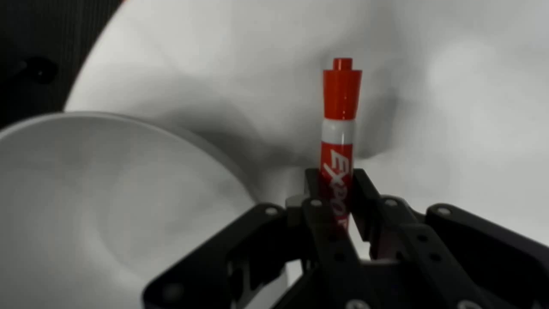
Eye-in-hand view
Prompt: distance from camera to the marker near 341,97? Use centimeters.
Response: I'd say 14.5 centimeters.

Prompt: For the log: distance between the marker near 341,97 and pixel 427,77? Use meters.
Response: roughly 0.074 meters

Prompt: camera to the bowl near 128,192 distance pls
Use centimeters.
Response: Maybe 19.4 centimeters.

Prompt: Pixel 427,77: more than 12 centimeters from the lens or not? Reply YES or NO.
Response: YES

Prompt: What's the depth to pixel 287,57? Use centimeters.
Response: The depth is 18.3 centimeters.

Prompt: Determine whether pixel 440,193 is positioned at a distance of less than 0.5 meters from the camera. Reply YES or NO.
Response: YES

